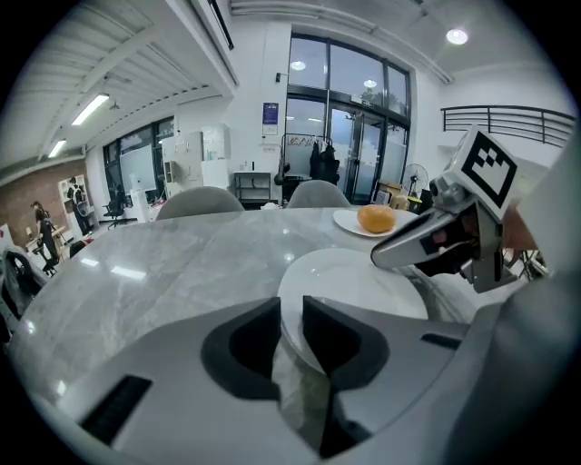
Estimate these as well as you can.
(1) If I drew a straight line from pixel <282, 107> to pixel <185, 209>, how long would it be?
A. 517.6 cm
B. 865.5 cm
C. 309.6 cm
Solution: C.
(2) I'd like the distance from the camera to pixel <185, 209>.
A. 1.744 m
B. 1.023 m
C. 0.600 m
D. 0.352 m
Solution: D.
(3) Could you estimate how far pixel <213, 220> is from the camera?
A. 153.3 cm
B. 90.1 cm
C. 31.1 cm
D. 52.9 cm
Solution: C.
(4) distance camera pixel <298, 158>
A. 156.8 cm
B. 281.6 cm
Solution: B.
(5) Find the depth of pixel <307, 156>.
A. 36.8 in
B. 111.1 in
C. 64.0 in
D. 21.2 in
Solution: B.
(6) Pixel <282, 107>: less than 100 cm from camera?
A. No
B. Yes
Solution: A.
